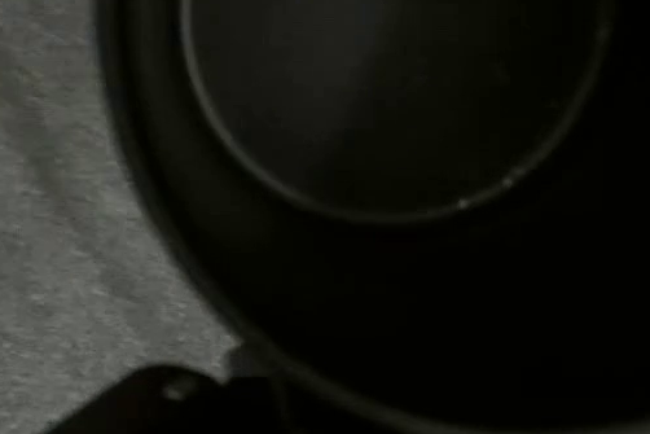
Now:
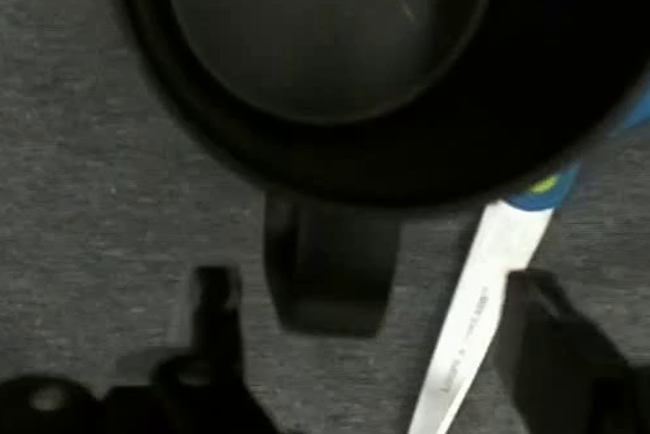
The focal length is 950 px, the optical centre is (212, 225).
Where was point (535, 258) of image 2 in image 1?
hidden
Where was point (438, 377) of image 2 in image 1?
hidden
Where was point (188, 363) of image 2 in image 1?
on the gripper
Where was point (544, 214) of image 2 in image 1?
hidden
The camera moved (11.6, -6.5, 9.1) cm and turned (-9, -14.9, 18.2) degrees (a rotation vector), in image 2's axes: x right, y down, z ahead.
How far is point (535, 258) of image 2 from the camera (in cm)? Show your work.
Same point in image 1: hidden, so can't triangulate
Depth by eye ~ 24.4 cm
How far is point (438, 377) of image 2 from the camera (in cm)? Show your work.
Same point in image 1: hidden, so can't triangulate
Depth by eye ~ 24.8 cm
